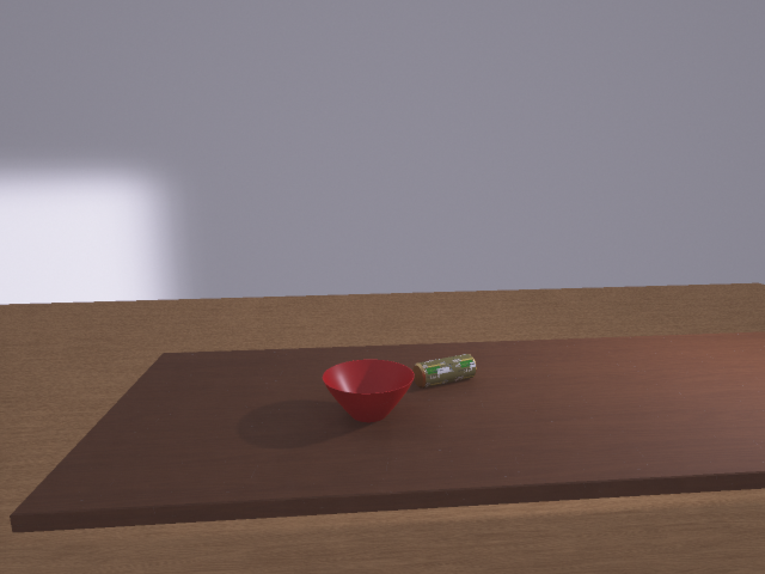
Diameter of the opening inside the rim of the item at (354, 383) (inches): 6.6 inches
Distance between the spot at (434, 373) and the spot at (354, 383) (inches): 6.8 inches
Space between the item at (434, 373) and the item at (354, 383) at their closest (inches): 3.0 inches
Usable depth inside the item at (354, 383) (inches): 2.9 inches
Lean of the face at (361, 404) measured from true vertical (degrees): 33°
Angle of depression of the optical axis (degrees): 12°
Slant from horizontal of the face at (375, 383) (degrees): 55°
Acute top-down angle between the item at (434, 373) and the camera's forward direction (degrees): 64°
